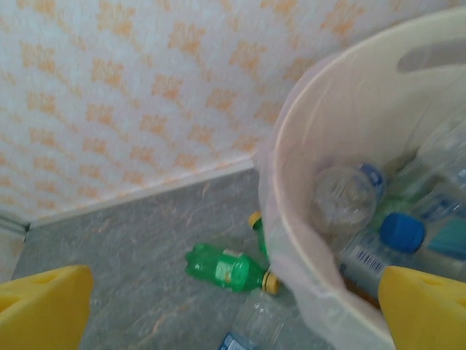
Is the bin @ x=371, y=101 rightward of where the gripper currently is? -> yes
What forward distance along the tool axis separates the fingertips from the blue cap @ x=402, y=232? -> approximately 0.115 meters
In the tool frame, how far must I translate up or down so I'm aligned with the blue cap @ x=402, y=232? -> 0.071 meters down
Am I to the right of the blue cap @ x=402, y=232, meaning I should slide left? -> no
